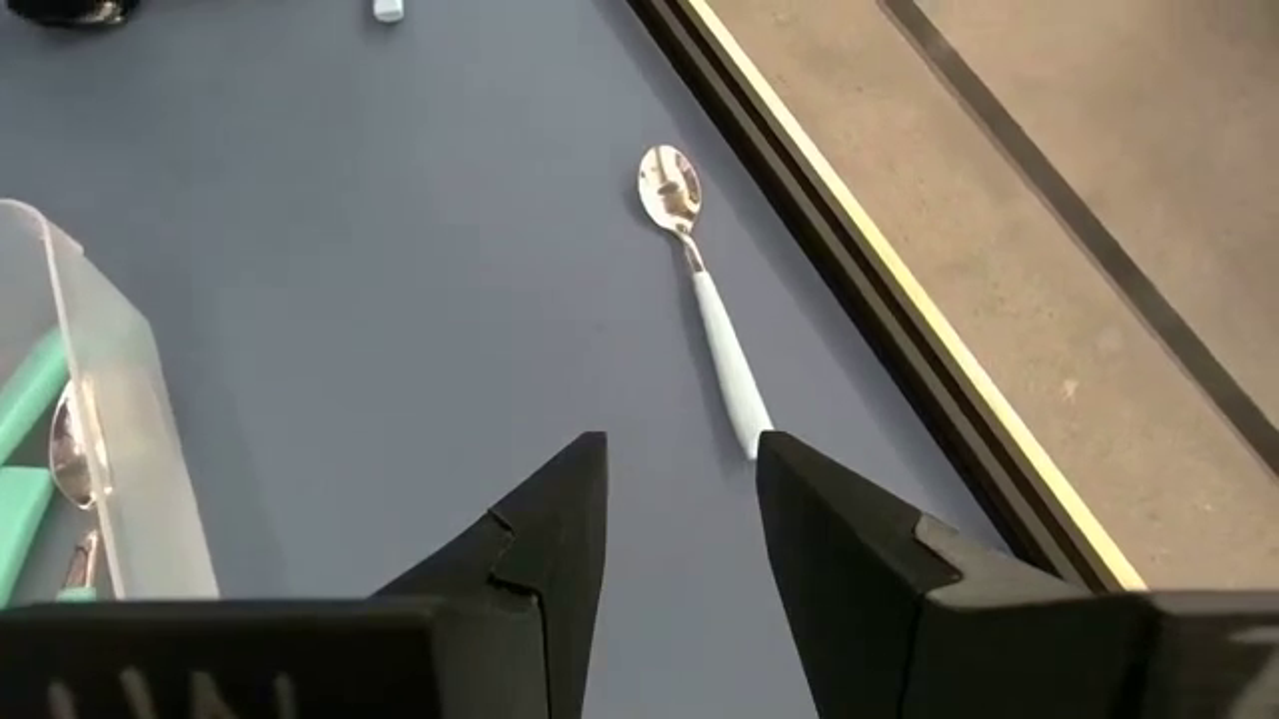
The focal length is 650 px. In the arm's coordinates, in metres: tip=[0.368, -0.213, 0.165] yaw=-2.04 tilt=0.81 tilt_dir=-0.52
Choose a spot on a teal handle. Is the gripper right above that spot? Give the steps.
Teal handle: at (36, 380)
Going straight down, the gripper lands at: (641, 584)
Offset right in the picture ≈ -0.232 m
Offset up in the picture ≈ 0.067 m
Picture right, in the arm's axes = (cos(yaw), sin(yaw)) = (cos(-2.04), sin(-2.04)) = (-0.452, -0.892)
Picture up, in the arm's axes = (-sin(yaw), cos(yaw)) = (0.892, -0.452)
Move = offset right × picture right + offset up × picture up = -0.232 × (-0.452, -0.892) + 0.067 × (0.892, -0.452) = (0.165, 0.177) m
Target = tip + move = (0.368, -0.213) + (0.165, 0.177) = (0.533, -0.036) m
Distance to move = √(0.165² + 0.177²) = 0.242 m
Lined up (within 0.02 m)? 0.242 ≥ 0.02, so no
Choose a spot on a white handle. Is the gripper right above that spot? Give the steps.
White handle: at (748, 416)
Going straight down, the gripper lands at: (641, 584)
Offset right in the picture ≈ 0.044 m
Offset up in the picture ≈ 0.067 m
Picture right, in the arm's axes = (cos(yaw), sin(yaw)) = (cos(-2.04), sin(-2.04)) = (-0.452, -0.892)
Picture up, in the arm's axes = (-sin(yaw), cos(yaw)) = (0.892, -0.452)
Move = offset right × picture right + offset up × picture up = 0.044 × (-0.452, -0.892) + 0.067 × (0.892, -0.452) = (0.040, -0.070) m
Target = tip + move = (0.368, -0.213) + (0.040, -0.070) = (0.408, -0.283) m
Distance to move = √(0.040² + (-0.070)²) = 0.081 m
Lined up (within 0.02 m)? 0.081 ≥ 0.02, so no
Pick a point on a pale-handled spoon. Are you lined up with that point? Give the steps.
Pale-handled spoon: at (668, 176)
Going straight down, the gripper lands at: (641, 584)
Offset right in the picture ≈ 0.011 m
Offset up in the picture ≈ 0.187 m
Picture right, in the arm's axes = (cos(yaw), sin(yaw)) = (cos(-2.04), sin(-2.04)) = (-0.452, -0.892)
Picture up, in the arm's axes = (-sin(yaw), cos(yaw)) = (0.892, -0.452)
Move = offset right × picture right + offset up × picture up = 0.011 × (-0.452, -0.892) + 0.187 × (0.892, -0.452) = (0.162, -0.094) m
Target = tip + move = (0.368, -0.213) + (0.162, -0.094) = (0.530, -0.307) m
Distance to move = √(0.162² + (-0.094)²) = 0.187 m
Lined up (within 0.02 m)? 0.187 ≥ 0.02, so no
